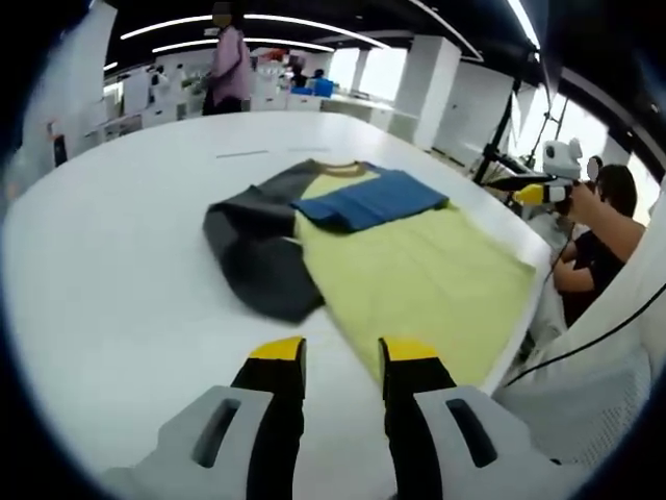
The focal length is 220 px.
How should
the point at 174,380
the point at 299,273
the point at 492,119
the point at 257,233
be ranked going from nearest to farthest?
1. the point at 174,380
2. the point at 299,273
3. the point at 257,233
4. the point at 492,119

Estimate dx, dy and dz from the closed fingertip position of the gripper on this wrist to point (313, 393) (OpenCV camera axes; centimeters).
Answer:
(-1.8, 5.7, 1.0)

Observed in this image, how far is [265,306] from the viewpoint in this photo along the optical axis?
0.562 feet

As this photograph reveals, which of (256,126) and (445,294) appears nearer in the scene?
(445,294)

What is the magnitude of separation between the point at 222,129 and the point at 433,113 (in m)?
4.297

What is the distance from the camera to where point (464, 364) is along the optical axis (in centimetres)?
16.8

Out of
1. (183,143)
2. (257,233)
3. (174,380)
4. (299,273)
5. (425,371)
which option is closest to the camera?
(425,371)

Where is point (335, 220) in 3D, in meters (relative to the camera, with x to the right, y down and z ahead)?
(-0.008, -0.031, 0.265)

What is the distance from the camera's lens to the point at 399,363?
80 millimetres

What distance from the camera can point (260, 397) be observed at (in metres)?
0.059

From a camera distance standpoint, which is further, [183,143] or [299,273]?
[183,143]

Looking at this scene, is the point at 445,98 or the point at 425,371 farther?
the point at 445,98

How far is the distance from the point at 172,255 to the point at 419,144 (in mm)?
4562

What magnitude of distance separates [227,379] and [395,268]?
0.203 metres

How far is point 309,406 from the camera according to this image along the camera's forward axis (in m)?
0.125

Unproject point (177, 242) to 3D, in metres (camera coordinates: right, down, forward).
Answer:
(-0.191, -0.004, 0.205)

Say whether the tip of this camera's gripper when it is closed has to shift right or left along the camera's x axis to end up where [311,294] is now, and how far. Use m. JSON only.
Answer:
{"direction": "left", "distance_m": 0.024}

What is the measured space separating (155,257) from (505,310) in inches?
17.01

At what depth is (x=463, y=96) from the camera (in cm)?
342.2

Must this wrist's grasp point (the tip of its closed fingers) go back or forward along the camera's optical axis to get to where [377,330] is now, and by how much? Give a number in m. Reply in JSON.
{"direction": "forward", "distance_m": 0.058}

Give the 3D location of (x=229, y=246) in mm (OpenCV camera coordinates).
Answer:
(-97, 0, 174)

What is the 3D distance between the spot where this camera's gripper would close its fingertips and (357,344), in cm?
5.6

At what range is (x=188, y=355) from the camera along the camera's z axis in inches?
4.98

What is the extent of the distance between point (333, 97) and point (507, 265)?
9.728 ft

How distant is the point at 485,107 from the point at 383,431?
5161mm

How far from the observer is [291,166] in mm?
406

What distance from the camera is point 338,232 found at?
268mm
